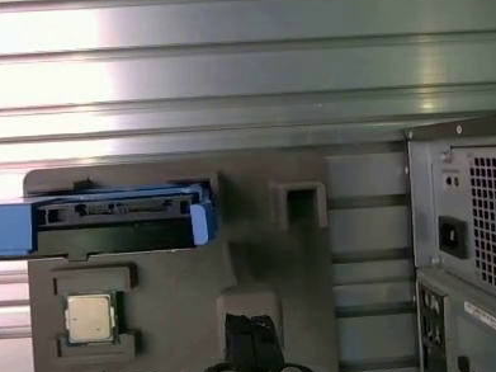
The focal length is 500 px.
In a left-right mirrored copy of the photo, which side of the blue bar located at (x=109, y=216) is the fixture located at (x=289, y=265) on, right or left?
left

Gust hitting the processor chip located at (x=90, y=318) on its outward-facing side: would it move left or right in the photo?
right

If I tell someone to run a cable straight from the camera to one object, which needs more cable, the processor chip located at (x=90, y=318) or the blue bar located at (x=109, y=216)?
the processor chip

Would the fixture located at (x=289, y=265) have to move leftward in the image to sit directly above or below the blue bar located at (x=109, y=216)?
yes

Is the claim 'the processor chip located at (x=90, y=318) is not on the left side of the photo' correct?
no

